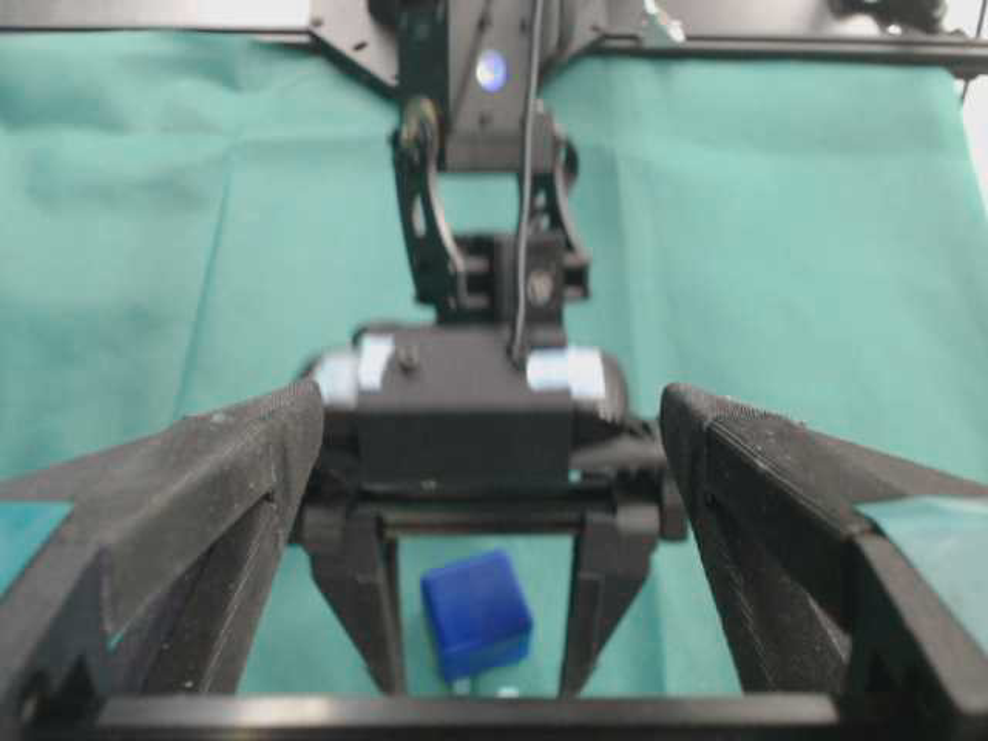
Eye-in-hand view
would the block located at column 476, row 613 be more than 2.2 cm across

Yes.

What's the depth to the block located at column 476, row 613? [cm] Roughly is fine.

39

